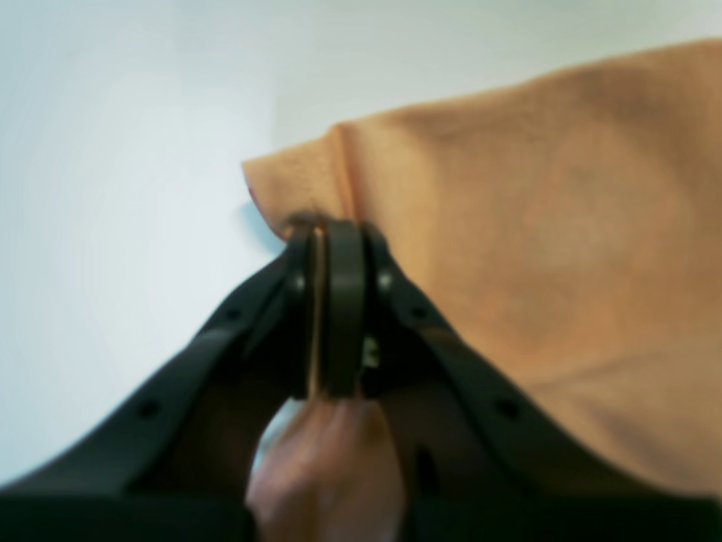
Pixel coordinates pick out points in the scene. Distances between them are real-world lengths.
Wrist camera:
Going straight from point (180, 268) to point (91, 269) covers 3.2 cm.
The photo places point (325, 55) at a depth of 12.5 cm.
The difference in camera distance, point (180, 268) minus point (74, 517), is 8.5 cm.
